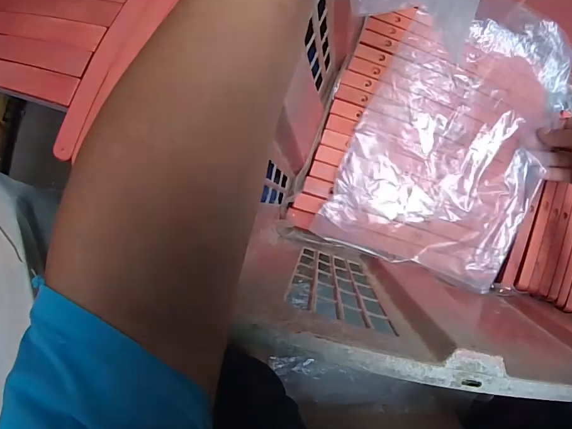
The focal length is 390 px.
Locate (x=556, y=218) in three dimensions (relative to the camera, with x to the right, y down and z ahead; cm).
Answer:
(30.1, -0.3, 35.9)

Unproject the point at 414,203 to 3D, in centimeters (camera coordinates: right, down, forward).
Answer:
(12.5, -1.1, 36.3)

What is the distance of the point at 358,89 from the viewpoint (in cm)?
37.0

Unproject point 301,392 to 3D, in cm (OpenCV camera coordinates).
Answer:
(1.2, 24.6, 50.4)

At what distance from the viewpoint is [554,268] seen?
0.358 meters

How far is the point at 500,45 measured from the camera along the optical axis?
354 millimetres

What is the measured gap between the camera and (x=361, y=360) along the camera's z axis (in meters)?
0.178

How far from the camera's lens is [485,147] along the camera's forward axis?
13.70 inches

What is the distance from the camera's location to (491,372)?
0.578 feet

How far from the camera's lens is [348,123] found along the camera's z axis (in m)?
0.364

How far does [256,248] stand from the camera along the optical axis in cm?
28.7

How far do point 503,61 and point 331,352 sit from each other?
0.367m

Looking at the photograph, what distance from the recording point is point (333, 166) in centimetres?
36.1
